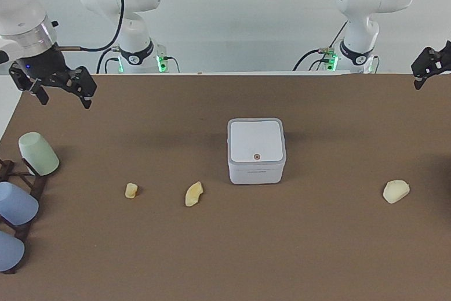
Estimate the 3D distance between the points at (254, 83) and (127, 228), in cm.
62.3
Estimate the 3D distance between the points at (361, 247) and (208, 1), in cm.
132.4
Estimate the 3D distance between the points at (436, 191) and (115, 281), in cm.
87.0
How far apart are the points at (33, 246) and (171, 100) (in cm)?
56.6
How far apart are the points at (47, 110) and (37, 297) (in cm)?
58.2
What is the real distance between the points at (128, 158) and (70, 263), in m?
0.317
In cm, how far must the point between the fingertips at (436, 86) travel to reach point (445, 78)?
5.5
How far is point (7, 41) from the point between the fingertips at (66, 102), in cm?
21.1
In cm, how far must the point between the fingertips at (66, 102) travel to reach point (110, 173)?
30.4
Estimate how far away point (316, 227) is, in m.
0.923
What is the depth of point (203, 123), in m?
1.114
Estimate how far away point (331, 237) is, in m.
0.907
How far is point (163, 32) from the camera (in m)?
1.837
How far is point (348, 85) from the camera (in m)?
1.217
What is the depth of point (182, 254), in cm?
87.3
